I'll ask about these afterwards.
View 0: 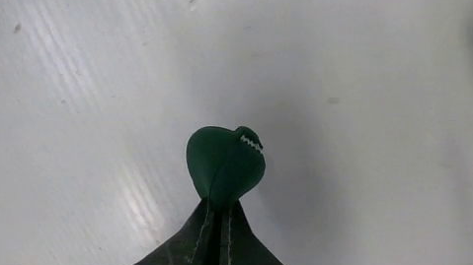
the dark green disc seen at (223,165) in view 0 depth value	12.6 cm.
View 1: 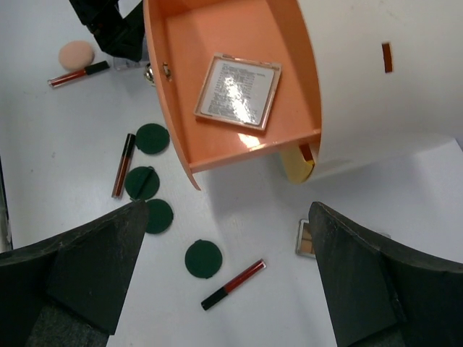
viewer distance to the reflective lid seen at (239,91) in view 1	26.8 cm.
